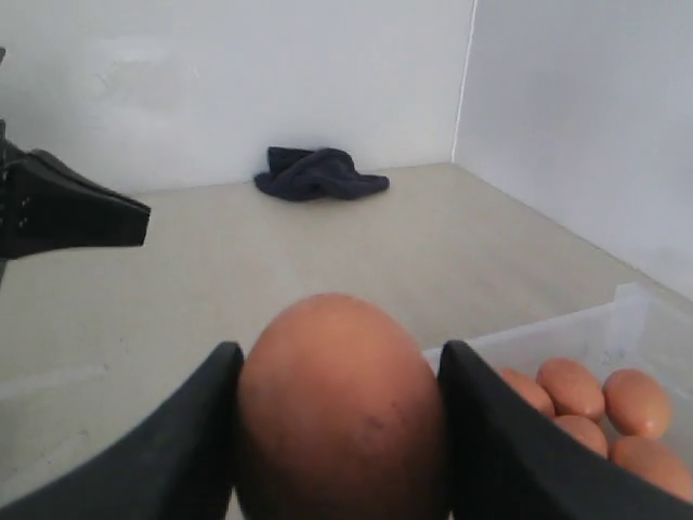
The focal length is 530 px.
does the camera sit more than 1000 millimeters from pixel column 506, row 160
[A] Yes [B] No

B

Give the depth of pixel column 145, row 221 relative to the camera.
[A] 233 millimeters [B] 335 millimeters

B

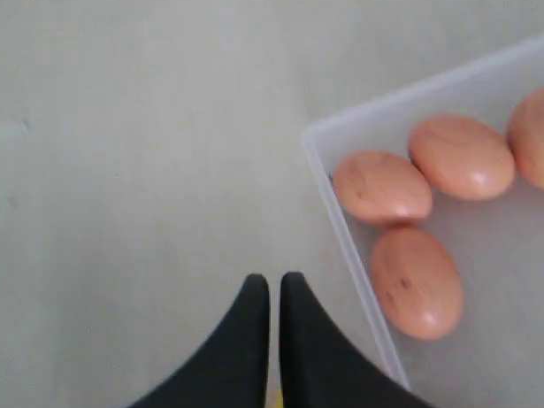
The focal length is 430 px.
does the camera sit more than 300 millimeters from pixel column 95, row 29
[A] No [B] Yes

B

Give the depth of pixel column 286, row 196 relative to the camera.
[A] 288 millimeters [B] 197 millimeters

A

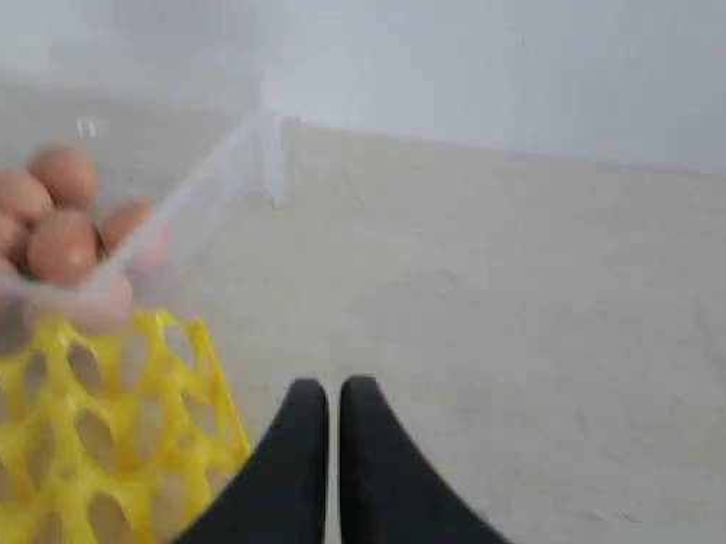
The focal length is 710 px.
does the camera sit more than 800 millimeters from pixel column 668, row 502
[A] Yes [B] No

B

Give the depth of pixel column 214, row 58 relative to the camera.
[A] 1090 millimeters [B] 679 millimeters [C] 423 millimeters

B

